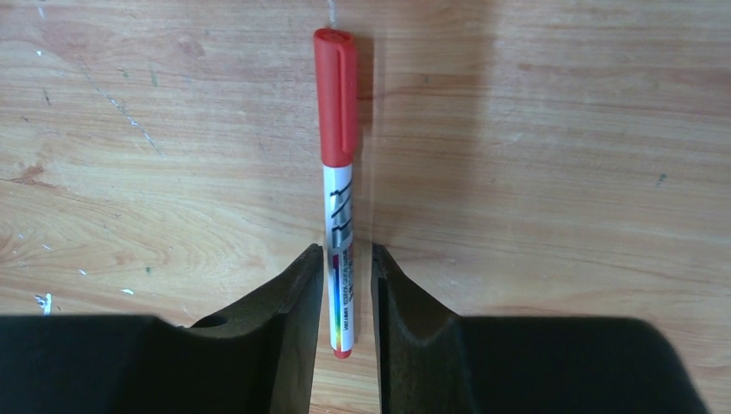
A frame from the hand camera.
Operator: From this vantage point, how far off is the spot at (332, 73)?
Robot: Maybe 11 cm.
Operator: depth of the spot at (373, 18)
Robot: About 11 cm from the camera.
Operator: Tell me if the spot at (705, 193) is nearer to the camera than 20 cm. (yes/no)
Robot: Yes
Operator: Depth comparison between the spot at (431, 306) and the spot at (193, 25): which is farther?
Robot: It would be the spot at (193, 25).
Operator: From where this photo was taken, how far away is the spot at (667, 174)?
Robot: Roughly 11 cm from the viewpoint.
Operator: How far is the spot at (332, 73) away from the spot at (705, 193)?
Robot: ~12 cm
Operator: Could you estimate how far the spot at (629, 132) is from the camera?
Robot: 11 cm, roughly.
